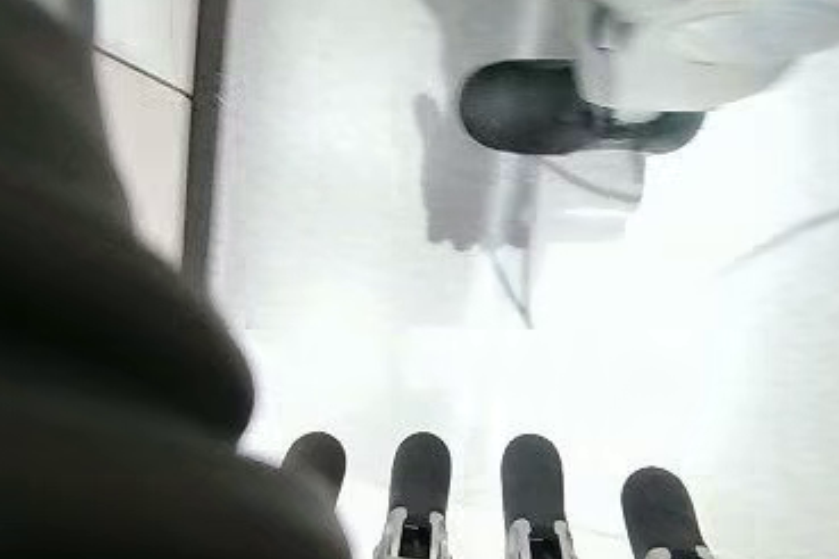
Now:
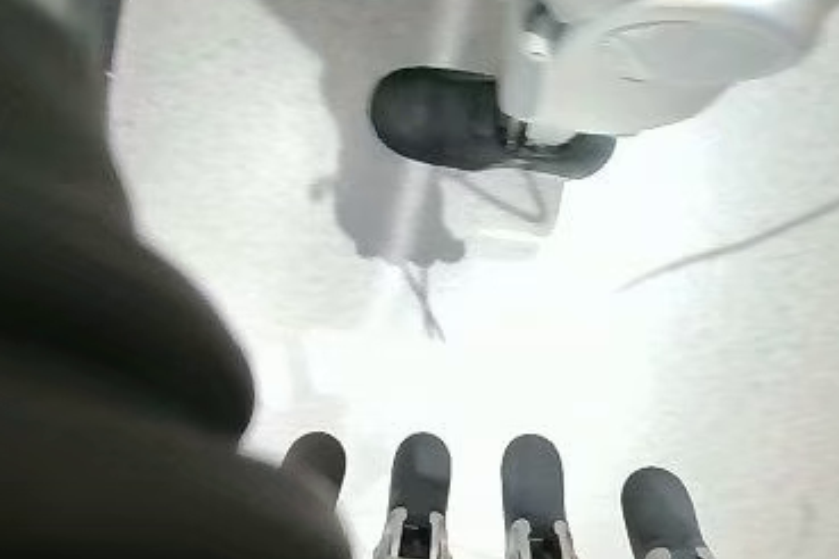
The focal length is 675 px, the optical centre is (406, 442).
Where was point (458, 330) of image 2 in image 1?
[550, 316]
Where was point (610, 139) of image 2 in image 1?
[697, 114]
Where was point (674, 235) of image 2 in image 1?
[773, 201]
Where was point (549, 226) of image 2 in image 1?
[641, 203]
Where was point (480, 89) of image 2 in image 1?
[563, 78]
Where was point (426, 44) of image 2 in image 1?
[510, 38]
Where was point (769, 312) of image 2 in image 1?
out of view
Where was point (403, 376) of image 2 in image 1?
[500, 361]
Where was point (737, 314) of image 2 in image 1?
out of view
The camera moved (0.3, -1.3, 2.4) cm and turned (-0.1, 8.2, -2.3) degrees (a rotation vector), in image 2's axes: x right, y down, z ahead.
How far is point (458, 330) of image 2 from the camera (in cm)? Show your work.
In image 1: (550, 316)
Lens distortion: small
With the camera's turn undone = (550, 316) rotated by (0.1, -8.2, 2.3) degrees = (456, 321)
Disparity in y = 321 - 330 = -9 px, too small to triangulate
Depth by eye ≈ 53.0 cm
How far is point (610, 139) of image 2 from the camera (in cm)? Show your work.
In image 1: (697, 114)
Lens distortion: small
With the camera's turn undone = (697, 114) rotated by (0.1, -8.2, 2.3) degrees = (601, 138)
Disparity in x = 601 - 610 = -9 px, too small to triangulate
Depth by eye ≈ 48.2 cm
